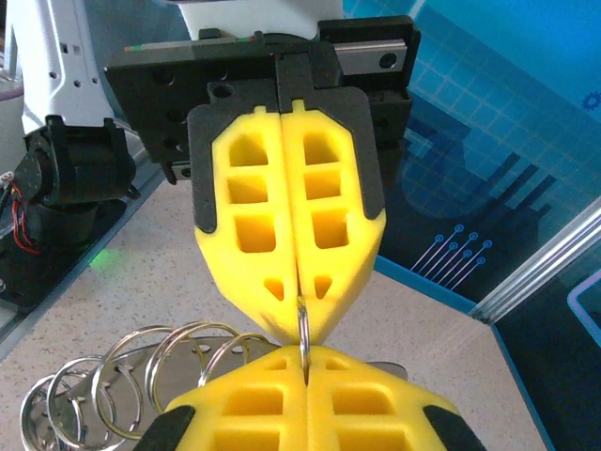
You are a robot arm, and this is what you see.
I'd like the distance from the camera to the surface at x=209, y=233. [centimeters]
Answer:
9 centimeters.
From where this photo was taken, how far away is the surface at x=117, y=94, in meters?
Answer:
0.11 meters.
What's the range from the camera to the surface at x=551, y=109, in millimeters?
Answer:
602 millimeters.
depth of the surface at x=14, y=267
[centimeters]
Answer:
36 centimeters.
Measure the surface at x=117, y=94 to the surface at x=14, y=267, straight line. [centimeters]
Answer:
34 centimeters.
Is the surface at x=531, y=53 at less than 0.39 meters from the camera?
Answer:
Nope.
